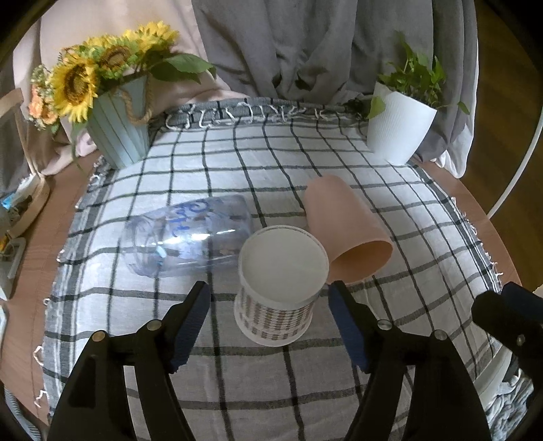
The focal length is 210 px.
1. From the sunflower vase near x=119, y=136, how far is pixel x=354, y=140?
about 48.4 centimetres
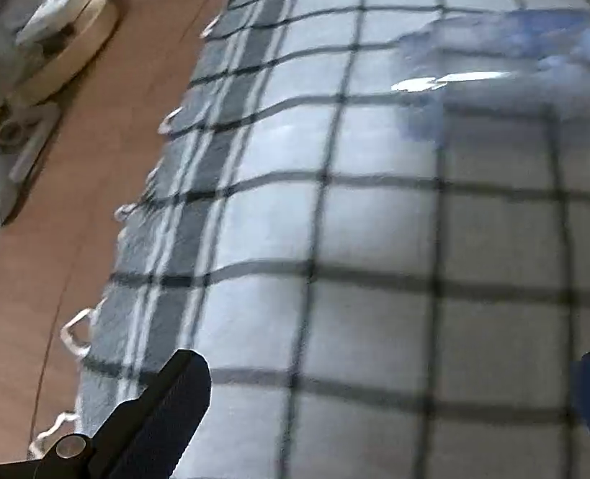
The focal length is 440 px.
2. From pixel x=77, y=452, how far is the cloth near x=398, y=287?
about 15.4 centimetres
